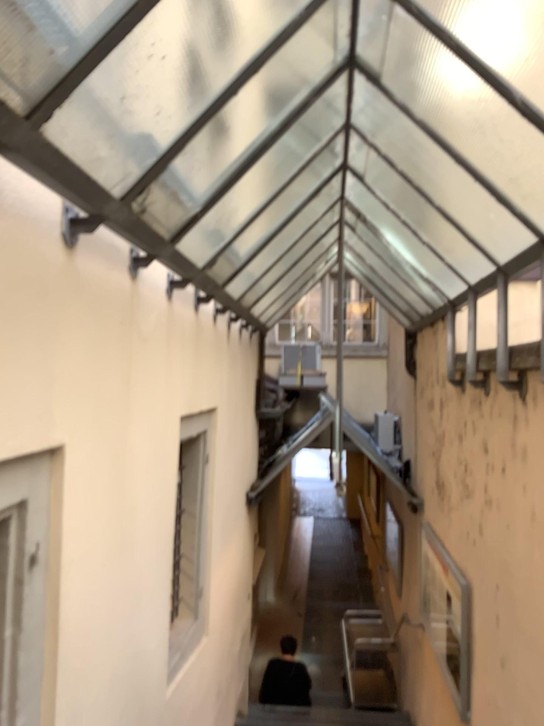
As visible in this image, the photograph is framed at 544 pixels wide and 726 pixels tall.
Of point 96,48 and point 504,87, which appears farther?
point 504,87

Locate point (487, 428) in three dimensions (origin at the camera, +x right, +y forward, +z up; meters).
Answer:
(1.22, 3.39, -0.38)

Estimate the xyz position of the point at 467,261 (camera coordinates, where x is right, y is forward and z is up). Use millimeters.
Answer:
(1004, 3076, 516)

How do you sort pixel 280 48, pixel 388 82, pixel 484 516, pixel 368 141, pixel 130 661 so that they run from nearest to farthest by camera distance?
pixel 280 48, pixel 388 82, pixel 130 661, pixel 368 141, pixel 484 516

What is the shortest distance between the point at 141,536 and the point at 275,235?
1.92 m

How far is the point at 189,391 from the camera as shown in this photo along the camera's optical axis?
12.3ft

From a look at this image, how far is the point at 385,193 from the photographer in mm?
3199

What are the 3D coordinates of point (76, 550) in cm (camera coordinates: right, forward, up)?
(-68, 207, -66)

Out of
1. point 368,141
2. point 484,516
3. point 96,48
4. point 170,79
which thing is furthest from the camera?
point 484,516

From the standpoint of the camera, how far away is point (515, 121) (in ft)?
6.31

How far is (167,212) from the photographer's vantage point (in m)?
2.28

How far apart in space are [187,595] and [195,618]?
233 millimetres

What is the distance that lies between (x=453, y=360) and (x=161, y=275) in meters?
2.21

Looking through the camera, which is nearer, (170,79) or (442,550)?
(170,79)

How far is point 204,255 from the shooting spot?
3062 mm

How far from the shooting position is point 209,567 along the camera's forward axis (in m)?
4.68

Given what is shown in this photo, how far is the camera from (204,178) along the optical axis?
2.29 m

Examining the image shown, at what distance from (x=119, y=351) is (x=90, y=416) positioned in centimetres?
39

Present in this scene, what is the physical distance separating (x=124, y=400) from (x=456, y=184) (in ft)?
5.41

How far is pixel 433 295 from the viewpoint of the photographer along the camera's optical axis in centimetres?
417

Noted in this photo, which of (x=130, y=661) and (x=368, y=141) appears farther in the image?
(x=368, y=141)

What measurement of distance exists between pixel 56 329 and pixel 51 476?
48 centimetres

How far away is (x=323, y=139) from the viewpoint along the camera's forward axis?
3029 mm
